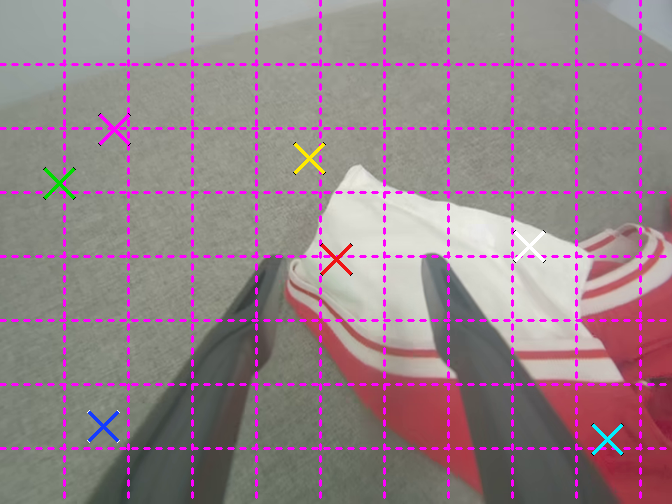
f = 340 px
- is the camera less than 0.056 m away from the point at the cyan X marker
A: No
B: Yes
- A
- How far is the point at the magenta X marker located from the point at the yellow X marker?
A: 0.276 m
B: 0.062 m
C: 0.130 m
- C
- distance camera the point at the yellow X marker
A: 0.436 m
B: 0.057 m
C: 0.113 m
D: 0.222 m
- D
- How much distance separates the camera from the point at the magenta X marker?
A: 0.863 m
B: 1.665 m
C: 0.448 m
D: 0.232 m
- D
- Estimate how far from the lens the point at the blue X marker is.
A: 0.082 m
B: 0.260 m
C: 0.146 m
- C
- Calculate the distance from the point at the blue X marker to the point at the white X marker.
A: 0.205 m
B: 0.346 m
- A
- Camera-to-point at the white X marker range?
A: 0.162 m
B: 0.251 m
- A
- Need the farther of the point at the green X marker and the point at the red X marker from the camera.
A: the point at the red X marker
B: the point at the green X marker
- B
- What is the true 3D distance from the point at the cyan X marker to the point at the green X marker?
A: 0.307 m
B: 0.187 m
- A
